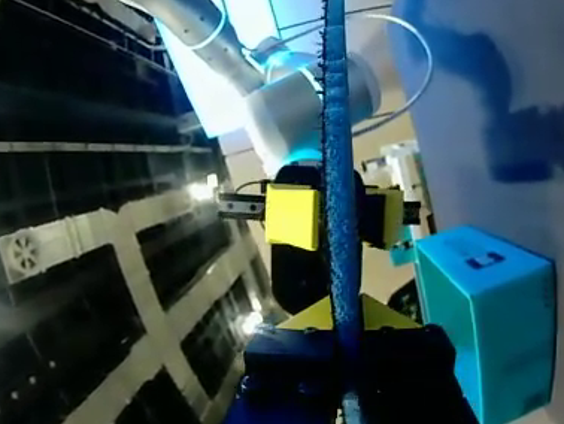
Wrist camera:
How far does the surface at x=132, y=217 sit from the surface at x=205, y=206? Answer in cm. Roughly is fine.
approximately 159 centimeters

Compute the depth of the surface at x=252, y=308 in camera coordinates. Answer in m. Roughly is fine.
approximately 5.97 meters

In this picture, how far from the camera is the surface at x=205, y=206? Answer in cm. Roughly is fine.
approximately 539 centimeters

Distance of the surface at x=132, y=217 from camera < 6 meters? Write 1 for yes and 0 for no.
1

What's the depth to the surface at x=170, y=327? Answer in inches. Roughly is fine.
approximately 162 inches

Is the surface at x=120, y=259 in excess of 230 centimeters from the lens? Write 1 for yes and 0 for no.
1

